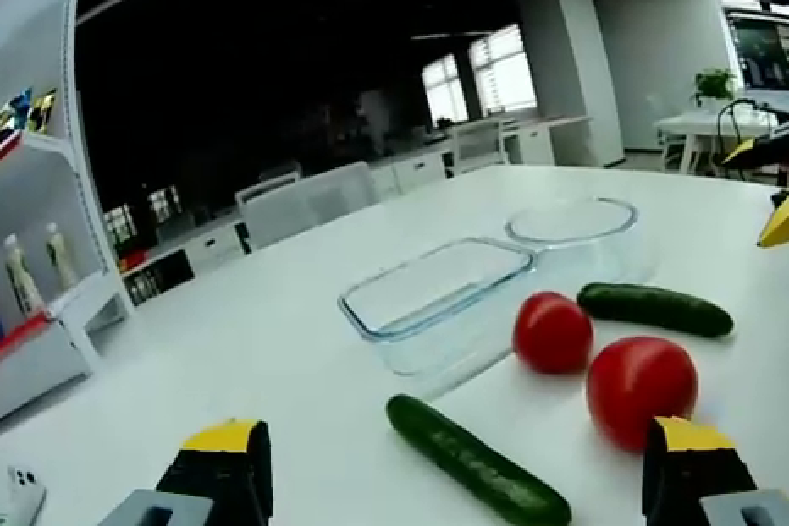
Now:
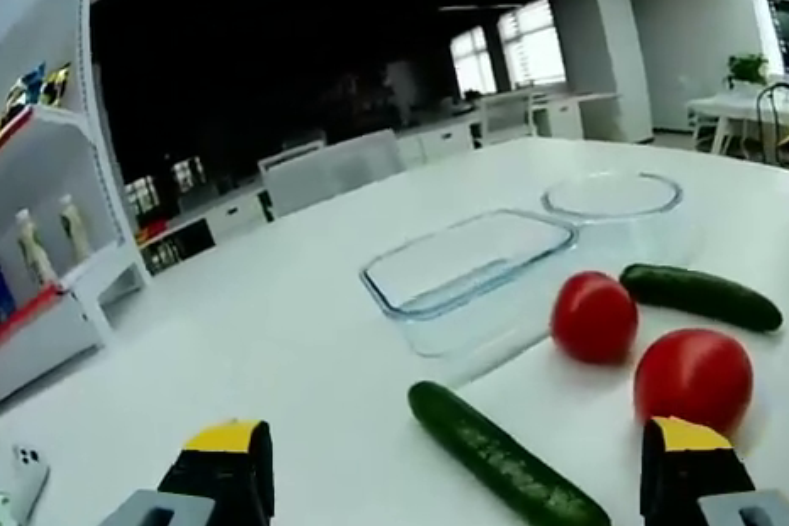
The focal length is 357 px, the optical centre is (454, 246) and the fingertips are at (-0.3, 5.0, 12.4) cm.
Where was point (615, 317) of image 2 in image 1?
[571, 331]
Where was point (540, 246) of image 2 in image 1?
[503, 270]
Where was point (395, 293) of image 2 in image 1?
[372, 318]
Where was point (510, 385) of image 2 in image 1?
[479, 396]
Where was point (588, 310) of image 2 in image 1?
[544, 326]
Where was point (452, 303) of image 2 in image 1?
[424, 324]
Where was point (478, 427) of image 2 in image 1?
[450, 432]
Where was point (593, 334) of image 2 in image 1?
[551, 347]
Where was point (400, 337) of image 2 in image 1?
[377, 358]
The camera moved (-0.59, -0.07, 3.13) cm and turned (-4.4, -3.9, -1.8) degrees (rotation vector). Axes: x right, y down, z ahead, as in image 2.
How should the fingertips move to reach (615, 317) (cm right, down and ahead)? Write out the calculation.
Same point in image 1: (571, 331)
Lens distortion: too large to triangulate
Estimated depth ≈ 22.1 cm
Right of the camera ≈ 10.9 cm
Down from the camera ≈ 4.8 cm
From the fingertips = (right, down, depth) - fingertips = (10.9, 4.8, 22.1) - (-0.3, 5.0, 12.4) = (11.2, -0.2, 9.7) cm
Would the fingertips close on that exact spot? no
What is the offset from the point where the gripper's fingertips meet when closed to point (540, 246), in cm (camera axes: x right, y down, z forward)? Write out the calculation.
Same point in image 1: (503, 270)
Lens distortion: too large to triangulate
Estimated depth ≈ 37.1 cm
Right of the camera ≈ 9.2 cm
Down from the camera ≈ -0.1 cm
From the fingertips = (right, down, depth) - fingertips = (9.2, -0.1, 37.1) - (-0.3, 5.0, 12.4) = (9.5, -5.1, 24.7) cm
Would the fingertips close on that exact spot? no
